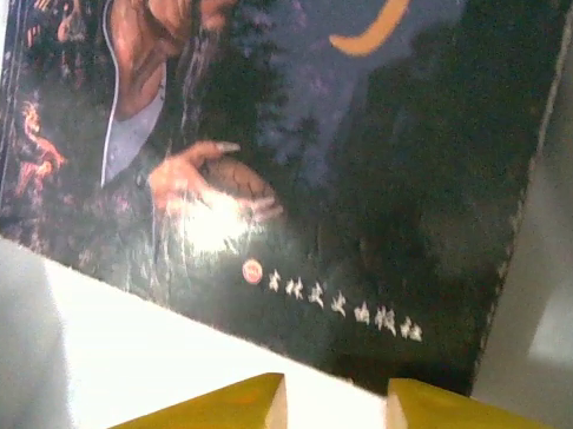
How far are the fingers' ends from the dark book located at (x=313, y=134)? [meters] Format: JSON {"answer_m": 0.054}
